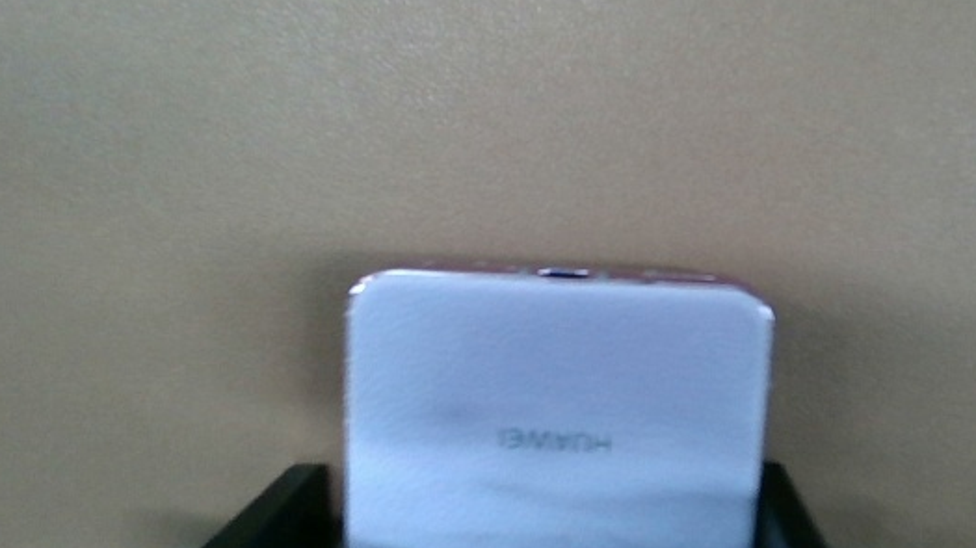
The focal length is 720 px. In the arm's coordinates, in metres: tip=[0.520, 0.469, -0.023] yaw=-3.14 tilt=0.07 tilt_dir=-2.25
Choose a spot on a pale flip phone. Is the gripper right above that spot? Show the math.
Pale flip phone: pixel (558, 459)
Where the gripper would land: (543, 480)
Error right in the picture ≈ 0.003 m
Error up in the picture ≈ 0.021 m
Picture right, in the arm's axes = (cos(yaw), sin(yaw)) = (cos(-3.14), sin(-3.14)) = (-1.000, -0.002)
Picture up, in the arm's axes = (-sin(yaw), cos(yaw)) = (0.002, -1.000)
Move = error right · picture right + error up · picture up = 0.003 · (-1.000, -0.002) + 0.021 · (0.002, -1.000) = (-0.003, -0.021) m
New position = tip + move = (0.520, 0.469) + (-0.003, -0.021) = (0.517, 0.448) m
Length of the move = √((-0.003)² + (-0.021)²) = 0.021 m
Lined up (within 0.02 m)? 0.021 ≥ 0.02, so no
